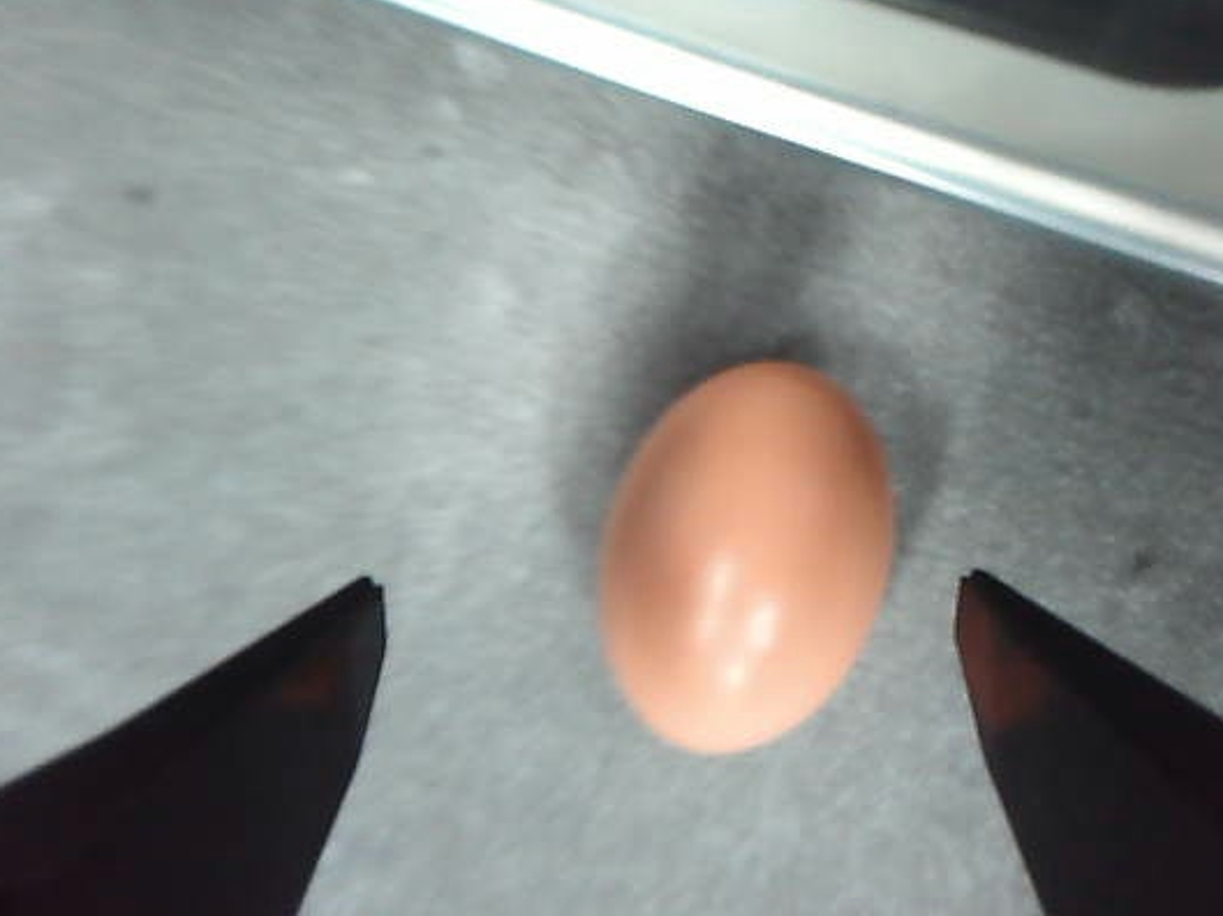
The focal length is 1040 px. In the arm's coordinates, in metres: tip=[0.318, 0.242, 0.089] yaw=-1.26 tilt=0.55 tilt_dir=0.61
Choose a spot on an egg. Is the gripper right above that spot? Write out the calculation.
Egg: at (745, 553)
Going straight down, the gripper lands at: (707, 593)
Error right in the image ≈ 0.005 m
Error up in the image ≈ 0.006 m
Image right, in the arm's axes = (cos(yaw), sin(yaw)) = (cos(-1.26), sin(-1.26)) = (0.306, -0.952)
Image up, in the arm's axes = (-sin(yaw), cos(yaw)) = (0.952, 0.306)
Move = error right × image right + error up × image up = 0.005 × (0.306, -0.952) + 0.006 × (0.952, 0.306) = (0.007, -0.003) m
Target = tip + move = (0.318, 0.242) + (0.007, -0.003) = (0.325, 0.239) m
Distance to move = √(0.007² + (-0.003)²) = 0.008 m
Lined up (within 0.02 m)? 0.008 < 0.02, so yes
